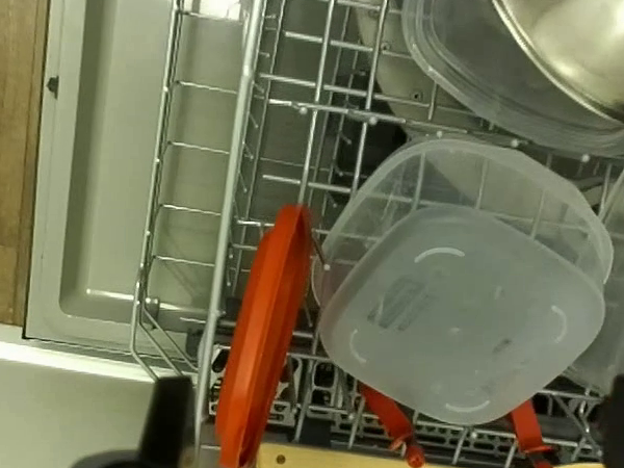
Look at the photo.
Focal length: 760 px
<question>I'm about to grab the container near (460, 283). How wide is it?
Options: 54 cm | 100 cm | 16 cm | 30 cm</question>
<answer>16 cm</answer>
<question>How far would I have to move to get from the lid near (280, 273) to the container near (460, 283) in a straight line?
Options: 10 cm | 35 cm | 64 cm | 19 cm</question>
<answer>10 cm</answer>
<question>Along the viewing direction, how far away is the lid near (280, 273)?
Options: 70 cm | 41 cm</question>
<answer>41 cm</answer>
